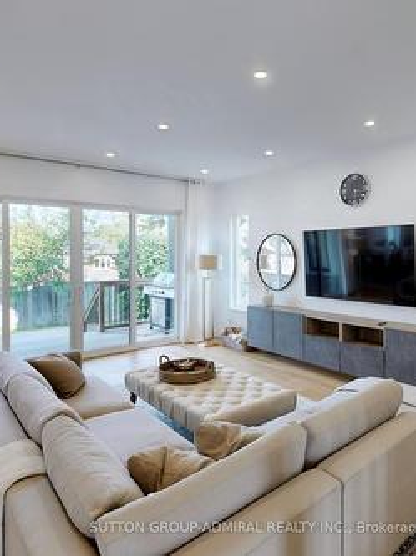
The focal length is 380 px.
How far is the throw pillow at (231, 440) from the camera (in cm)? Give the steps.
Opposite edges: (196, 428), (257, 438)
Physical size ≈ 26.0 cm
Size in pixels = √((257 - 196)² + (438 - 428)²) = 62 px
Distance from the camera = focal length × physical size / size in pixels = 380 × 26.0 / 62 = 159.4 cm
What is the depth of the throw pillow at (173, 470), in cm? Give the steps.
Opposite edges: (144, 493), (213, 459)
Physical size ≈ 27.6 cm
Size in pixels = √((213 - 144)² + (493 - 459)²) = 77 px
Distance from the camera = focal length × physical size / size in pixels = 380 × 27.6 / 77 = 136.2 cm
